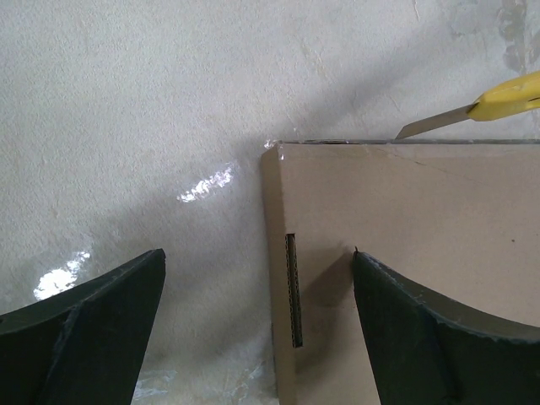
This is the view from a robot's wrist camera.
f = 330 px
Operator: Align with the yellow utility knife: left or right? Answer in JSON.
Robot: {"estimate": "right"}
